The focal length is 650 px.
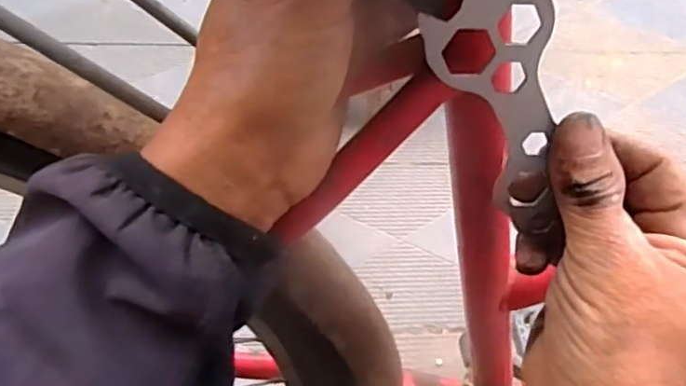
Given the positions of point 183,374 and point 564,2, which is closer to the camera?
point 183,374

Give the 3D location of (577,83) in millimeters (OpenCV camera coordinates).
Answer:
(453, -212, 1254)

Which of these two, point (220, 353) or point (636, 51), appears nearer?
point (220, 353)

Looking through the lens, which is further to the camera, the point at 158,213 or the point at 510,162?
the point at 510,162

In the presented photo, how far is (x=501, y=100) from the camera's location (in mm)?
236

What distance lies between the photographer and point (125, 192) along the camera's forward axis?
0.641 feet

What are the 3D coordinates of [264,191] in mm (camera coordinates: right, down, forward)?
(-26, -1, 219)

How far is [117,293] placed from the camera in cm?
20.0

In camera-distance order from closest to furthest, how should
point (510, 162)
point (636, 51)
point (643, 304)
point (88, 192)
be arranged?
point (88, 192)
point (643, 304)
point (510, 162)
point (636, 51)

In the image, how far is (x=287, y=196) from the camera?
9.04 inches

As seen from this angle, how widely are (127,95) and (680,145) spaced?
3.845 ft

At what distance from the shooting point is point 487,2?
0.707 feet

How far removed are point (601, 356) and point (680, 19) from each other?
1377mm

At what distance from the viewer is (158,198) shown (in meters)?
0.196

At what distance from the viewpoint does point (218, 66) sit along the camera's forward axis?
0.665 feet

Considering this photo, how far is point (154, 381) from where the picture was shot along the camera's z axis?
0.653 ft

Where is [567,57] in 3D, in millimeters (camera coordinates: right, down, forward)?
(448, -271, 1294)

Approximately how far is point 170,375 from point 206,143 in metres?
0.072

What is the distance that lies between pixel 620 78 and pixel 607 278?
1.171 meters

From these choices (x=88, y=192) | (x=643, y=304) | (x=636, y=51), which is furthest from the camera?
(x=636, y=51)

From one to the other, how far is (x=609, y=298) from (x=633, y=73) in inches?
47.26

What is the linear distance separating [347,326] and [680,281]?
7.06 inches

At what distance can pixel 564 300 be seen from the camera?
240mm
